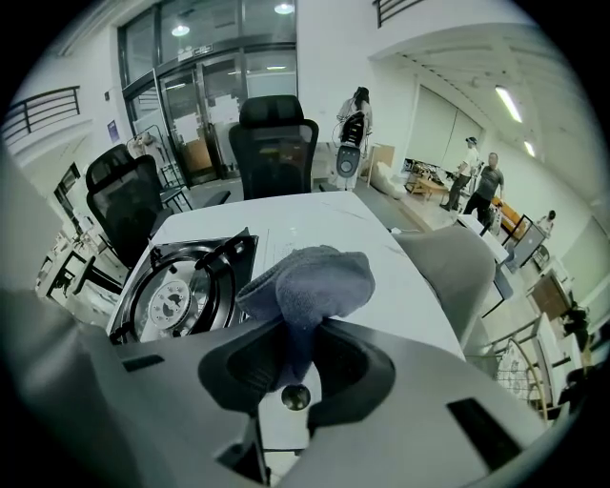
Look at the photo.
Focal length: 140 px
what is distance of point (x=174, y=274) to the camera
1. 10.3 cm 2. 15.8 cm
2
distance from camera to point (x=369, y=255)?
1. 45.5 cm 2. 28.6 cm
2
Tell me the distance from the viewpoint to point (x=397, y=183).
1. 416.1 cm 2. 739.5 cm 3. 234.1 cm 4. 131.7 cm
3
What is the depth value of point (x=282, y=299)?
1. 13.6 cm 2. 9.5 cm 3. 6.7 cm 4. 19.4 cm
2
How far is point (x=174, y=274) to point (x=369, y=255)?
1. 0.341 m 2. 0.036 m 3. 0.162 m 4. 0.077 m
1
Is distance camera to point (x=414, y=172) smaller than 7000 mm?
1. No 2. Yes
2
